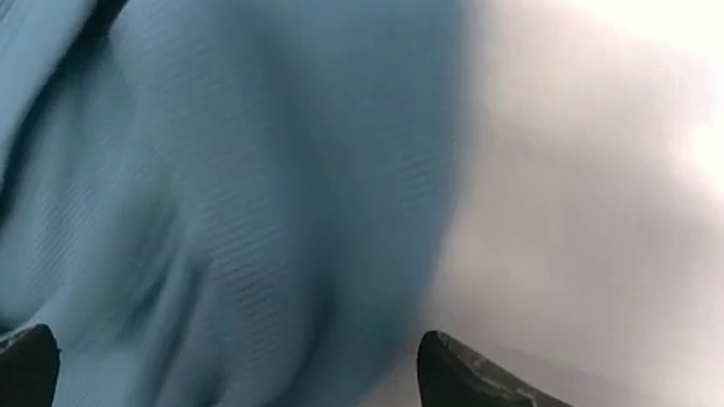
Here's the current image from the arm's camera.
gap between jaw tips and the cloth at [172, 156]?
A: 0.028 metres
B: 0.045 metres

B

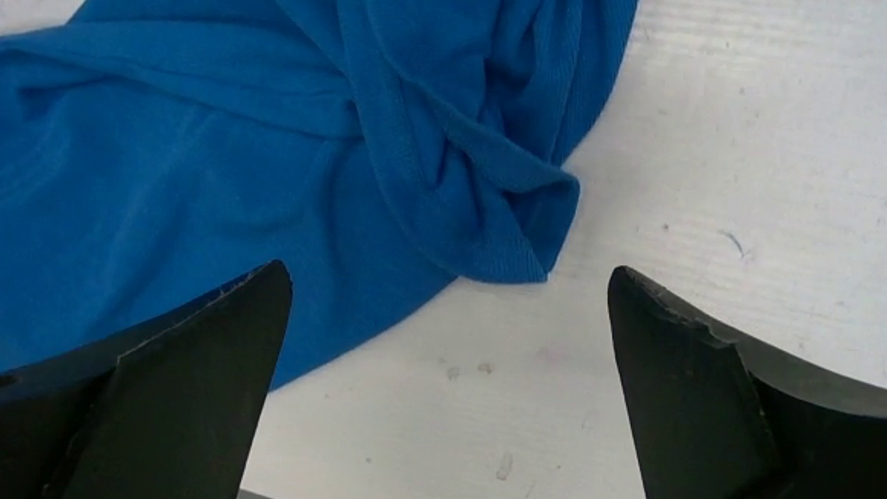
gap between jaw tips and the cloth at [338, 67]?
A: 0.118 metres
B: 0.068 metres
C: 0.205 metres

A

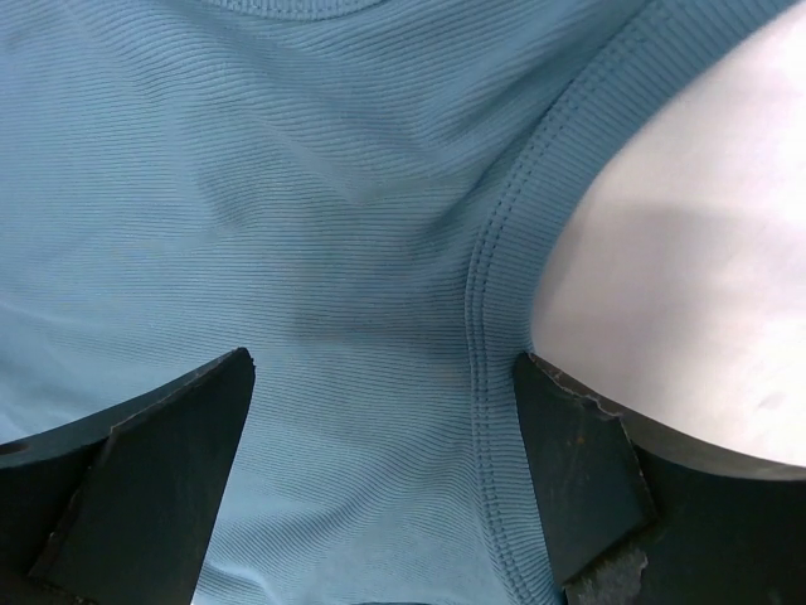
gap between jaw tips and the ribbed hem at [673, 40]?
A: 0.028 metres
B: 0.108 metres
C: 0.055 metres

B

